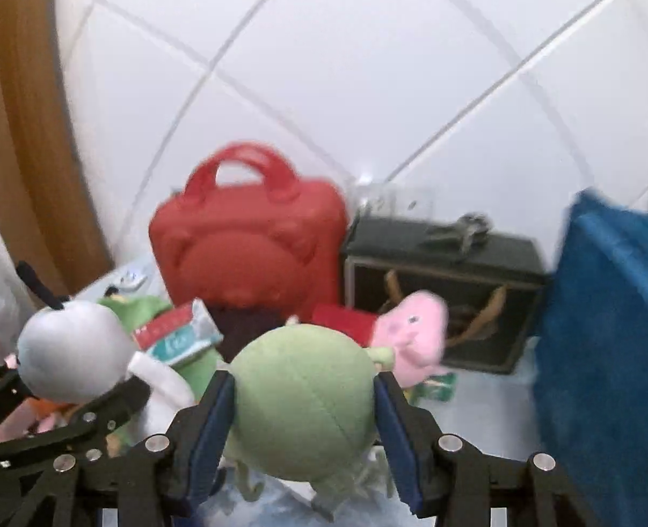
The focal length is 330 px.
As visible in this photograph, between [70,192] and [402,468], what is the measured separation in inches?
35.97

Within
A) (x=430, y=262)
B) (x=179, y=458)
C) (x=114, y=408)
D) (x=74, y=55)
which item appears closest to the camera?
(x=179, y=458)

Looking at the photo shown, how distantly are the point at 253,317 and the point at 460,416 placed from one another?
315 mm

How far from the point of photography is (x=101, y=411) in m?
0.115

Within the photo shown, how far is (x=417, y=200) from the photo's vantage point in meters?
0.639

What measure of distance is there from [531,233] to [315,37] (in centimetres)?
59.3

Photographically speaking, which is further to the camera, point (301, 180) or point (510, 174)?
point (510, 174)

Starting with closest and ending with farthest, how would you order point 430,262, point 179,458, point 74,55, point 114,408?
point 179,458
point 114,408
point 430,262
point 74,55

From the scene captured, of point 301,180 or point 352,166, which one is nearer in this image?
point 301,180

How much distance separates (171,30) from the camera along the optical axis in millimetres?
519

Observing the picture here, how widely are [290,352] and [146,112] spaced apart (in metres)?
0.752

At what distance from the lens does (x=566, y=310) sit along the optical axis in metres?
0.259

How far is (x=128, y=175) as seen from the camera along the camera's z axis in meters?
0.717

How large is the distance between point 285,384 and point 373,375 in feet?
0.107

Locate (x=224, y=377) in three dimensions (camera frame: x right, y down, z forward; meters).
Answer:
(-0.035, 0.040, 0.107)

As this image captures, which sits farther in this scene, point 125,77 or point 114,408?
point 125,77

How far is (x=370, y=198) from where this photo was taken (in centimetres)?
63.0

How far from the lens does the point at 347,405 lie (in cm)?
10.5

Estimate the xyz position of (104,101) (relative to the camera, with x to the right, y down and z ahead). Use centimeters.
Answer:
(-52.8, -41.8, 61.5)

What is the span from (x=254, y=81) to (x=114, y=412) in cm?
62.5

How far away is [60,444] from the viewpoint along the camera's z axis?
8.5 cm

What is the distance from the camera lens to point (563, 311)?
0.264 meters

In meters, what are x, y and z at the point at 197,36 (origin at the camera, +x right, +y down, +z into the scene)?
(-0.248, -0.473, 0.527)
